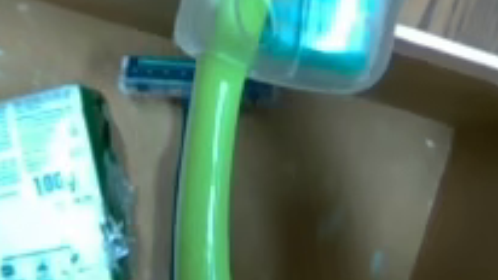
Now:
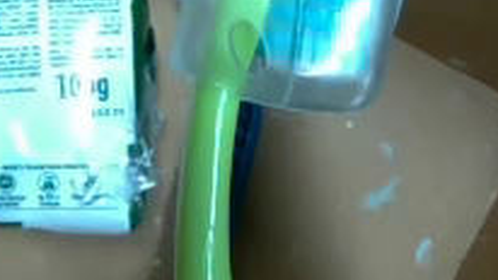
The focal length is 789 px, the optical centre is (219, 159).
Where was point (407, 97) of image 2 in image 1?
[343, 135]
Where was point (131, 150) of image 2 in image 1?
[104, 228]
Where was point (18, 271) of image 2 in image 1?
out of view
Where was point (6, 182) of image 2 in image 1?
[8, 270]
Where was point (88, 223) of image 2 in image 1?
out of view
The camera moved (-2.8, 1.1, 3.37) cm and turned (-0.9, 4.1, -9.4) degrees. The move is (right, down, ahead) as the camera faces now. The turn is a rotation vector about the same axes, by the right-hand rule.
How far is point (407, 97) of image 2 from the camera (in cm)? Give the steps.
In image 1: (343, 135)
Lens distortion: small
With the camera's turn undone = (343, 135) rotated by (0.9, -4.1, 9.4) degrees = (289, 139)
Shift in x = 289 − 407 = -118 px
Pixels from centre = 289 − 219 = 70 px
Depth = (focal length × move right − pixels from centre × move ahead) / shift = (789 × (-2.8) − 70 × 3.37) / (-118) = (-2209.2 − 235.9) / (-118) = -2445.1 / (-118) = 20.7 cm
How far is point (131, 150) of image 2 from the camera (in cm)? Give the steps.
In image 1: (104, 228)
Lens distortion: small
With the camera's turn undone = (104, 228) rotated by (0.9, -4.1, 9.4) degrees = (37, 192)
Shift in x = 37 − 131 = -94 px
Pixels from centre = 37 − 219 = -182 px
Depth = (focal length × move right − pixels from centre × move ahead) / shift = (789 × (-2.8) − (-182) × 3.37) / (-94) = (-2209.2 − (-613.34)) / (-94) = -1595.86 / (-94) = 17.0 cm
